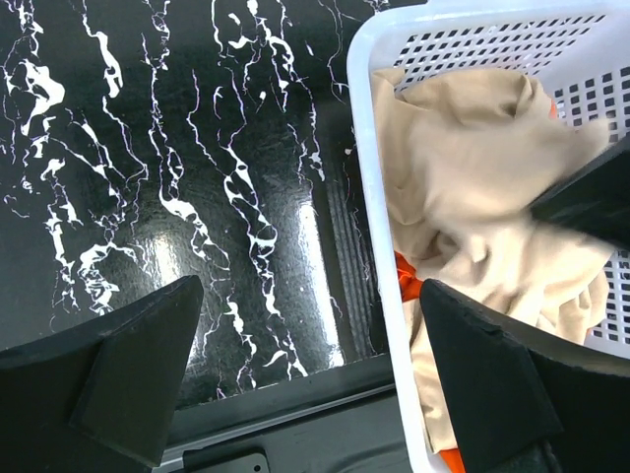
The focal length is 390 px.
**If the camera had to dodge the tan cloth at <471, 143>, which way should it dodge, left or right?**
Left.

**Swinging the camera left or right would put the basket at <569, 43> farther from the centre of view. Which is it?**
Left.

